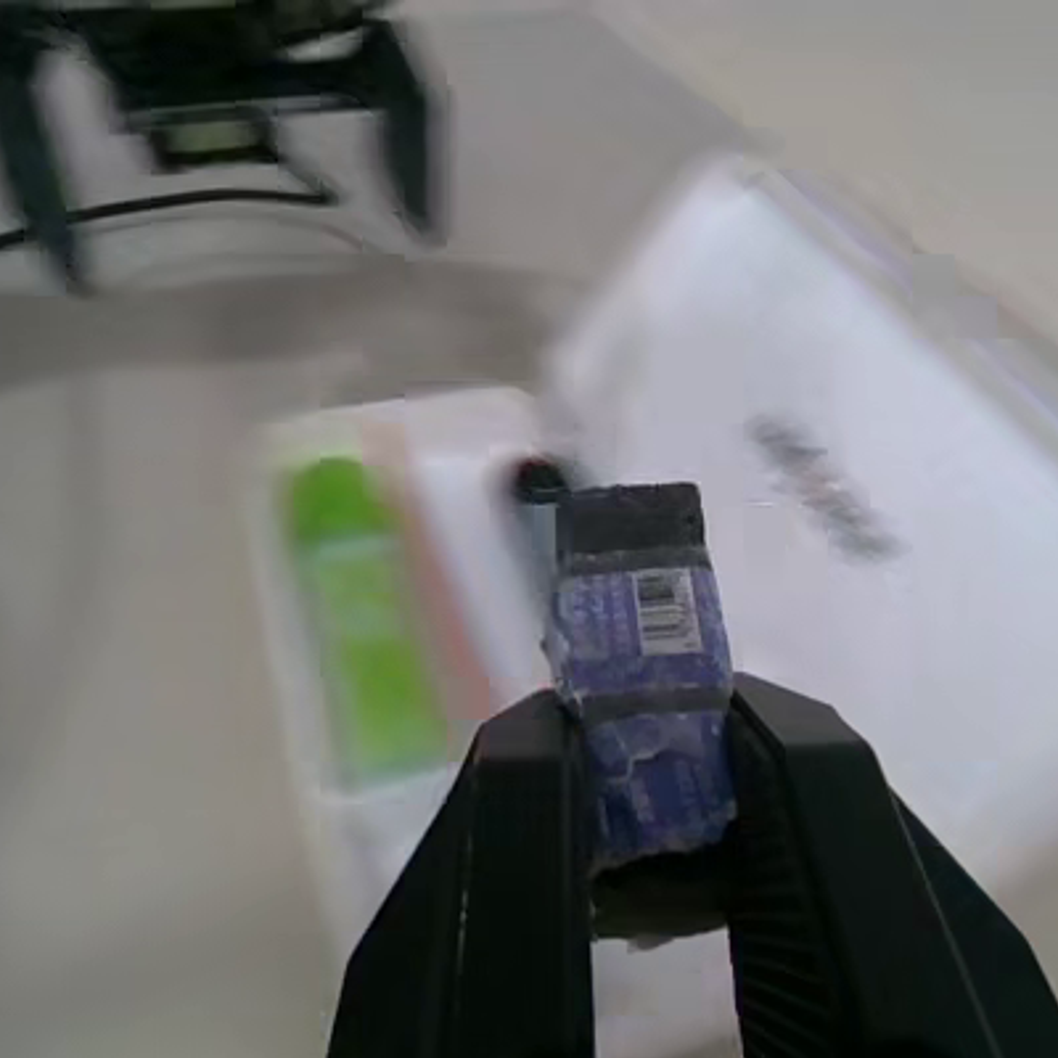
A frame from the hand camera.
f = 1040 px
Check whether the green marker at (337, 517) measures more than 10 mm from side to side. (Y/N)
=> Y
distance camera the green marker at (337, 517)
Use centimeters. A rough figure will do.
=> It's about 29 cm away.
